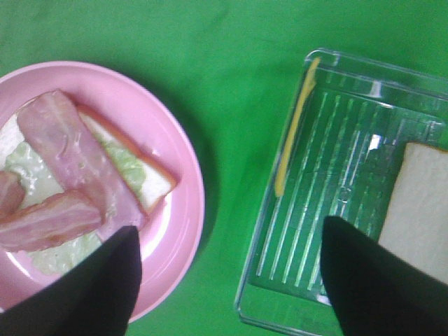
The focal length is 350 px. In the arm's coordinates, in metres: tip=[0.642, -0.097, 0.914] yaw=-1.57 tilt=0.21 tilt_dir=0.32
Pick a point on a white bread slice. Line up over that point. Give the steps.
White bread slice: pixel (414, 234)
Spot straight below the gripper: (233, 157)
Error right in the image ≈ 0.141 m
Error up in the image ≈ -0.051 m
Image right, in the arm's axes = (cos(yaw), sin(yaw)) = (cos(-1.57), sin(-1.57)) = (0.001, -1.000)
Image up, in the arm's axes = (-sin(yaw), cos(yaw)) = (1.000, 0.001)
Move = error right × image right + error up × image up = 0.141 × (0.001, -1.000) + (-0.051) × (1.000, 0.001) = (-0.051, -0.141) m
New position = tip + move = (0.642, -0.097) + (-0.051, -0.141) = (0.591, -0.238) m
Distance to move = √((-0.051)² + (-0.141)²) = 0.150 m
Already lined up (within 0.02 m)? 0.150 ≥ 0.02, so no
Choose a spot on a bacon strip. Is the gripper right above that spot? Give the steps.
Bacon strip: pixel (67, 215)
Spot straight below the gripper: (233, 157)
Error right in the image ≈ -0.124 m
Error up in the image ≈ -0.040 m
Image right, in the arm's axes = (cos(yaw), sin(yaw)) = (cos(-1.57), sin(-1.57)) = (0.001, -1.000)
Image up, in the arm's axes = (-sin(yaw), cos(yaw)) = (1.000, 0.001)
Move = error right × image right + error up × image up = -0.124 × (0.001, -1.000) + (-0.040) × (1.000, 0.001) = (-0.040, 0.124) m
New position = tip + move = (0.642, -0.097) + (-0.040, 0.124) = (0.602, 0.027) m
Distance to move = √((-0.040)² + 0.124²) = 0.130 m
Lined up (within 0.02 m)? 0.130 ≥ 0.02, so no
